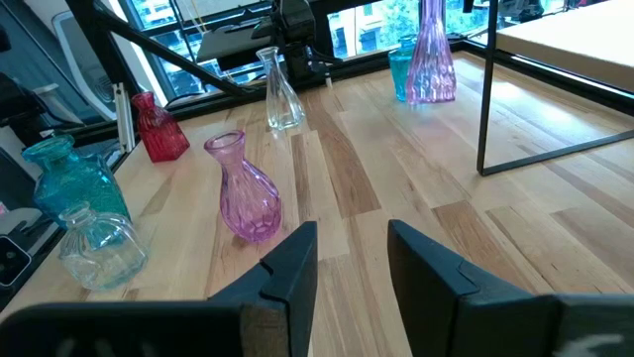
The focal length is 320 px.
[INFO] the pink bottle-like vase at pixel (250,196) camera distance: 305 mm
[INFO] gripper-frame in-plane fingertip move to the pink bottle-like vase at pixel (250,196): 80 mm to the left, then 67 mm down
